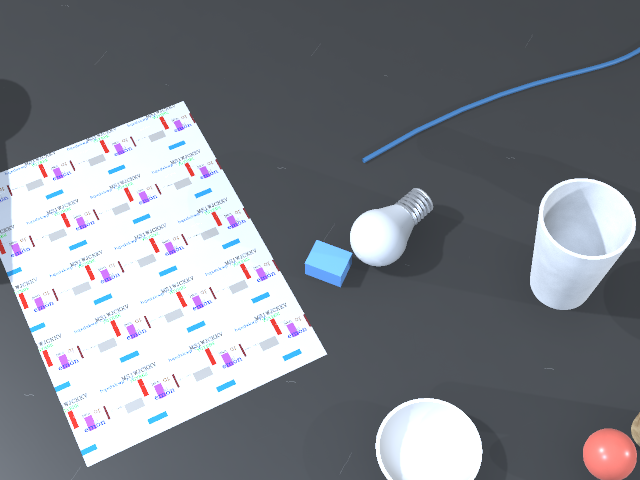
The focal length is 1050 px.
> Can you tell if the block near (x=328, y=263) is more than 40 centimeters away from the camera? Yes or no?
Yes
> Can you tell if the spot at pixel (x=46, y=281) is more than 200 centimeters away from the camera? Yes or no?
No
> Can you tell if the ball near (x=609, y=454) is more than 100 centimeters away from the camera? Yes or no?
No
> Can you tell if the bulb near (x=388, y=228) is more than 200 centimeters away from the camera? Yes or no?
No
